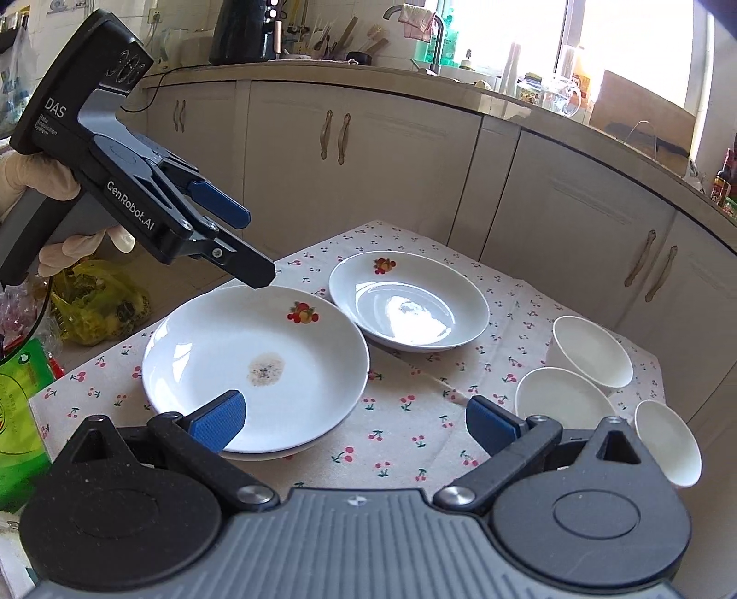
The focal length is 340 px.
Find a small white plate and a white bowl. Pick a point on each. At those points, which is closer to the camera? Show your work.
Small white plate: pixel (410, 302), depth ≈ 40.6 cm
White bowl: pixel (584, 348), depth ≈ 33.7 cm
Compare the depths: 33.7 < 40.6
Closer to the camera: white bowl
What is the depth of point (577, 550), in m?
0.04
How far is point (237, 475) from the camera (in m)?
0.06
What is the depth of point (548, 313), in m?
0.44
